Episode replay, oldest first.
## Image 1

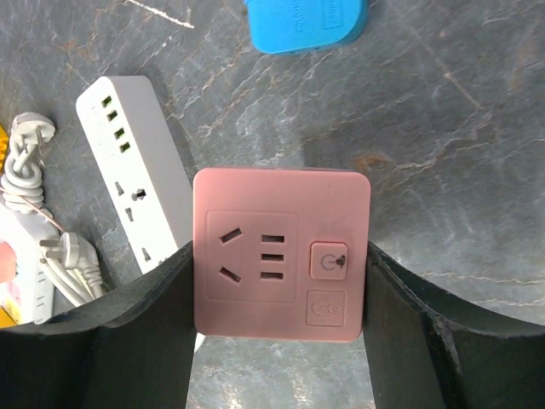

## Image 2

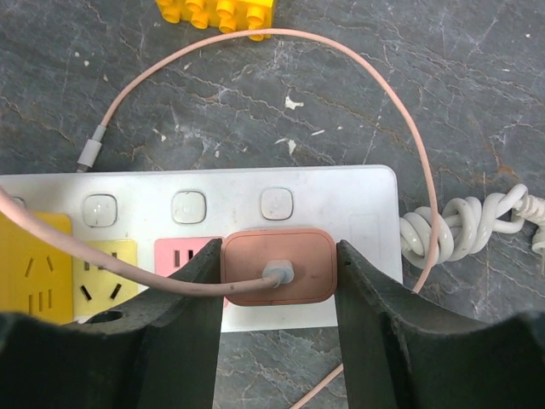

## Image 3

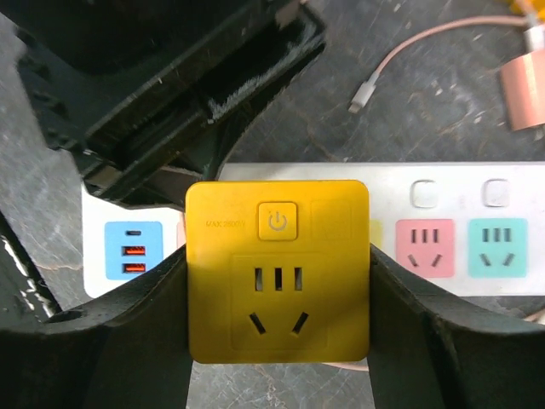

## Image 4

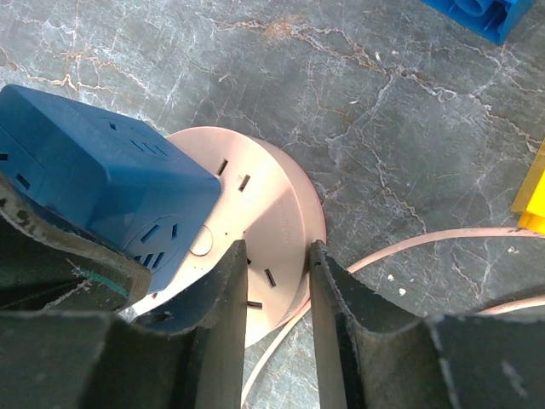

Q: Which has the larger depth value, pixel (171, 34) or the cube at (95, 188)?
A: Pixel (171, 34) is the farther one.
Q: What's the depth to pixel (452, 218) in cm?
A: About 14.6 cm from the camera.
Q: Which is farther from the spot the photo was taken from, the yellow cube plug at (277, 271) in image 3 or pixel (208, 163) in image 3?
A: Pixel (208, 163) in image 3.
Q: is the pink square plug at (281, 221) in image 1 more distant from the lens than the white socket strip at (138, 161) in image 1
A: no
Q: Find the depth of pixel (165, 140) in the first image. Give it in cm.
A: Depth: 25.3 cm.
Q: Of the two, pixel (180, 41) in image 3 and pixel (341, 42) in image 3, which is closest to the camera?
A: Pixel (180, 41) in image 3 is closer to the camera.
